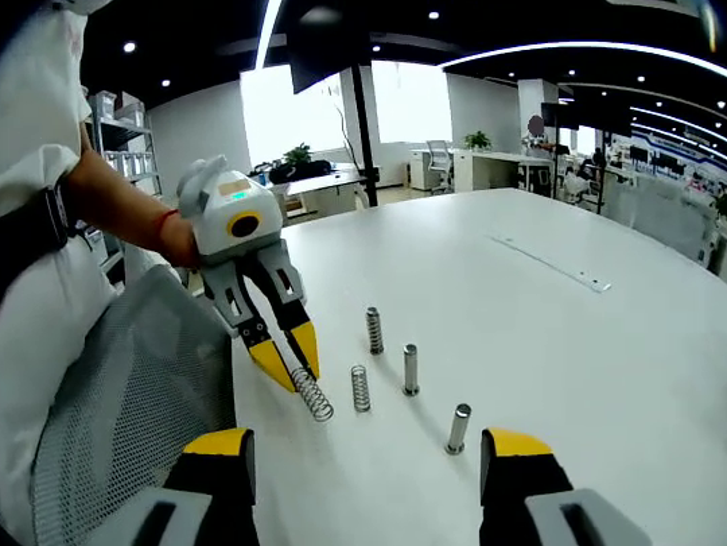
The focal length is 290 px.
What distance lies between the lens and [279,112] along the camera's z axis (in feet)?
12.851

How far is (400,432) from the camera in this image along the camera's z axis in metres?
0.227

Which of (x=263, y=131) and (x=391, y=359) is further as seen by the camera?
(x=263, y=131)

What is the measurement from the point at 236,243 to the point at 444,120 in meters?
5.777

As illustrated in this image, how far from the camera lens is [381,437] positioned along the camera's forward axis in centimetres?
22.4

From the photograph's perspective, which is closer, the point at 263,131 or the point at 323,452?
the point at 323,452

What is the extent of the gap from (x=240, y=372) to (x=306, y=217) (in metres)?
3.144

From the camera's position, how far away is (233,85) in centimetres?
348.9

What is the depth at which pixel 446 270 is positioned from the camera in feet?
1.628

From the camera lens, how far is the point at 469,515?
144 mm

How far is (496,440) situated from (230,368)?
0.365 meters

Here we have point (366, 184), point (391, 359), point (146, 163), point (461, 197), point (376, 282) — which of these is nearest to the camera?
point (391, 359)

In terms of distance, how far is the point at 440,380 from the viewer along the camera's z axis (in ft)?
0.905

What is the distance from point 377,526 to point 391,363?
18.3 centimetres

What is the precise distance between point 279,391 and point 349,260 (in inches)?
13.25

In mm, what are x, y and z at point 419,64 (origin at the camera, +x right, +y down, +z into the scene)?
(1016, -4010, 4287)

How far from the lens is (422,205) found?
93.3cm

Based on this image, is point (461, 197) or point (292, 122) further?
point (292, 122)

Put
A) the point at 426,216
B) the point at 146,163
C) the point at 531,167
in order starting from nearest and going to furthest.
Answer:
1. the point at 426,216
2. the point at 146,163
3. the point at 531,167

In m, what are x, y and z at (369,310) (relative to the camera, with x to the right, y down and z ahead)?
(0.007, 0.041, 0.306)

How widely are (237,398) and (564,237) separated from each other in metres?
0.765

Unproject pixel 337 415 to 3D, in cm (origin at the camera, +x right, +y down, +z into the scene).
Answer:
(-2.6, 13.8, 25.2)

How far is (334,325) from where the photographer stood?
0.388 metres
